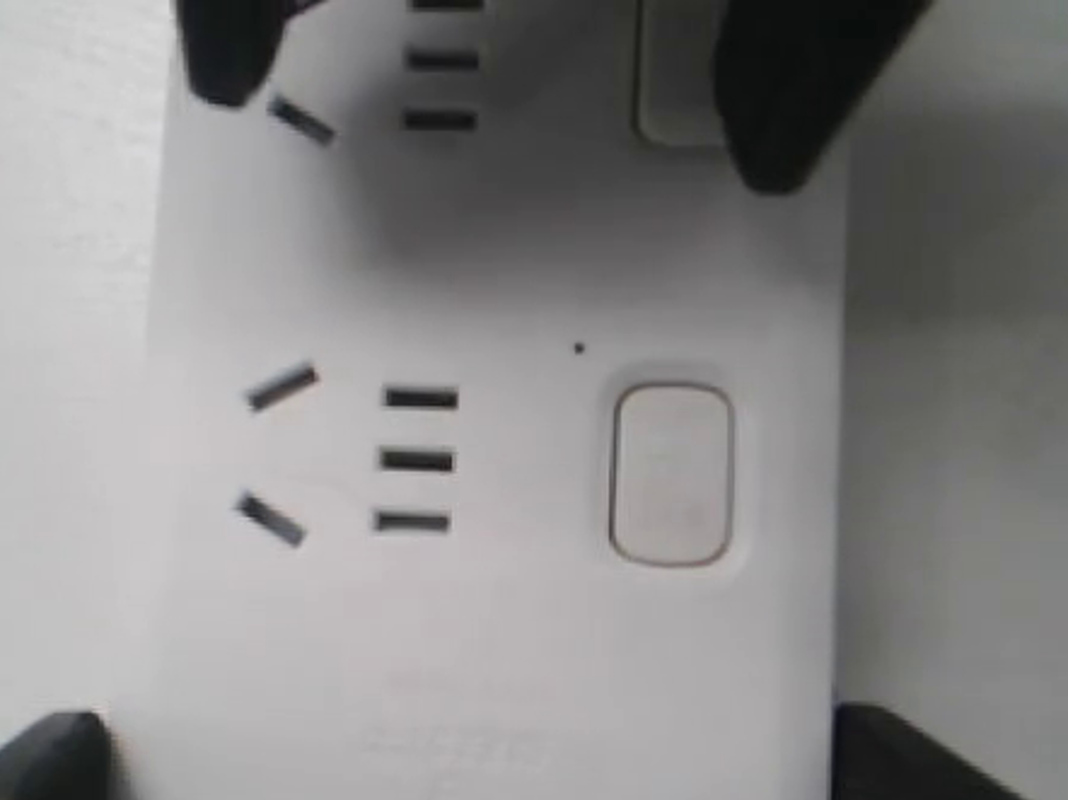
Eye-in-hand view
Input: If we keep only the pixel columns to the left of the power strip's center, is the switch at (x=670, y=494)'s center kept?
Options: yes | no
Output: no
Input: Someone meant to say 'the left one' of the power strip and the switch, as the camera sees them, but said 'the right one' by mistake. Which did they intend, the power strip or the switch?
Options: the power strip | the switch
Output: the power strip
